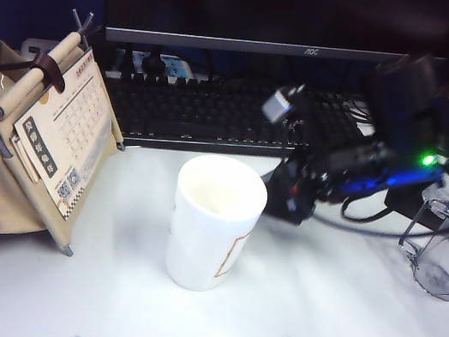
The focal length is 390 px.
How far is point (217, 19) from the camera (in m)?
0.515
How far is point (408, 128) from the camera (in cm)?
33.3
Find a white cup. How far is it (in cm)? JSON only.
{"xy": [221, 196], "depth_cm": 36.4}
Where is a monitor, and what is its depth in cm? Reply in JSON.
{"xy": [379, 21], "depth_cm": 61.4}
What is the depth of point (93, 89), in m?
0.450
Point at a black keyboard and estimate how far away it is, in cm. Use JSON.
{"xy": [182, 114], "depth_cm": 57.1}
